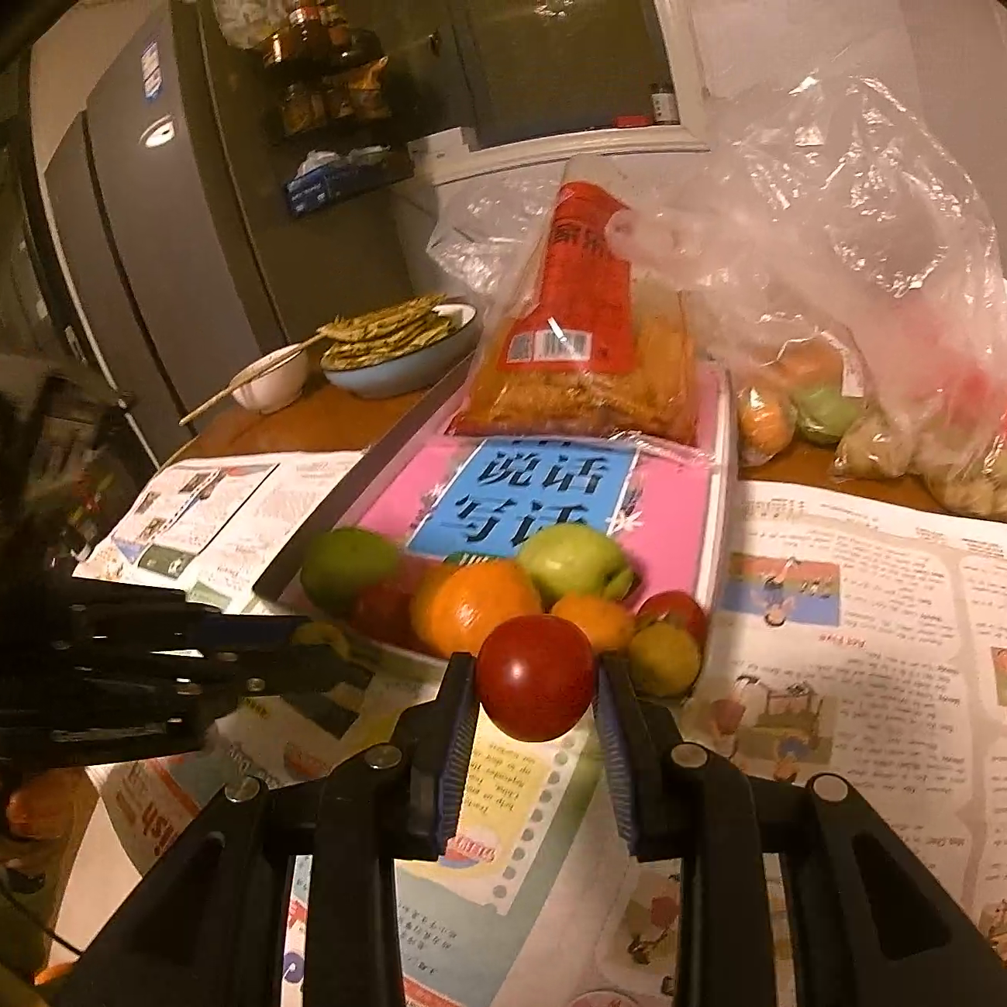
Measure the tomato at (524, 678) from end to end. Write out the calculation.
Actual size ≈ 2.8 cm
Opposite edges: (475, 678), (594, 678)
Apparent size = 594 - 475 = 119 px
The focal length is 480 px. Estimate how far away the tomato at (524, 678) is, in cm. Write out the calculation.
Distance = focal length * actual size / apparent size = 480 * 2.8 / 119 = 11.3 cm
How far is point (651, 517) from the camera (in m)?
0.25
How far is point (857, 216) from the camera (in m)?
0.17
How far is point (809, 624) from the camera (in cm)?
19.5
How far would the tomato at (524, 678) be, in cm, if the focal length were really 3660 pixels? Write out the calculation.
Distance = focal length * actual size / apparent size = 3660 * 2.8 / 119 = 86.1 cm
